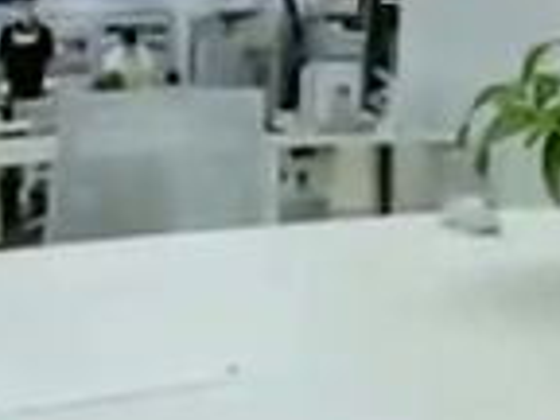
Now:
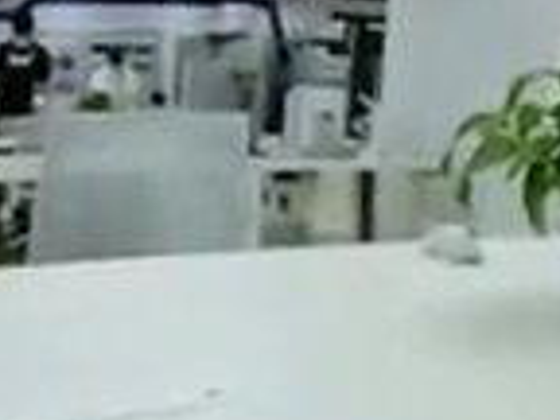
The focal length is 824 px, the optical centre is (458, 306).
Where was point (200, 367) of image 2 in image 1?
[218, 342]
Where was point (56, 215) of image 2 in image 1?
[72, 196]
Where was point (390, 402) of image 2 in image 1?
[410, 374]
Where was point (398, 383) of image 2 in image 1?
[418, 354]
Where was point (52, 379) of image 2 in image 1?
[70, 358]
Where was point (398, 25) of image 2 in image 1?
out of view
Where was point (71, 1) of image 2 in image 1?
out of view
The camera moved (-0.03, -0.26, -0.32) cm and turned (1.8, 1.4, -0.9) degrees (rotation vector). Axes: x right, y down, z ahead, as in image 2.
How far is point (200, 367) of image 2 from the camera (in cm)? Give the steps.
Same point in image 1: (218, 342)
Lens distortion: too large to triangulate
Estimated depth: about 66.2 cm
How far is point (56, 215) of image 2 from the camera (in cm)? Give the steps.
Same point in image 1: (72, 196)
Lens distortion: too large to triangulate
Estimated depth: about 147.0 cm
